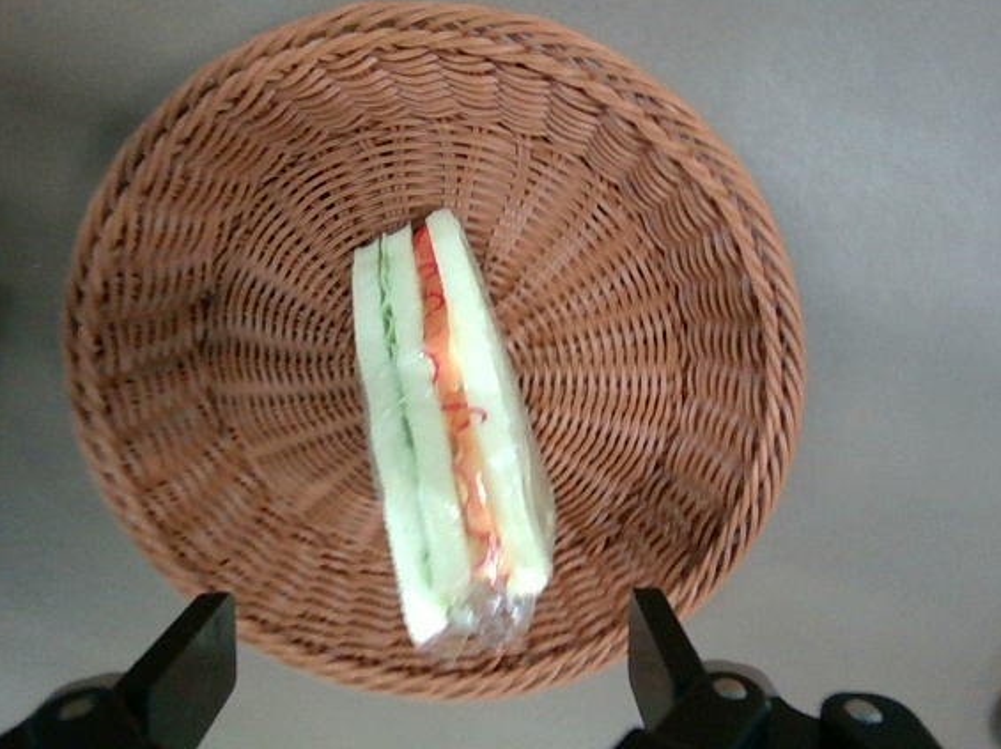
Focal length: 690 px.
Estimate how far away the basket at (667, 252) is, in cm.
26.8
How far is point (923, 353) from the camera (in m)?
0.322
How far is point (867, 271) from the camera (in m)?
0.311
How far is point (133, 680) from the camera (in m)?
0.108
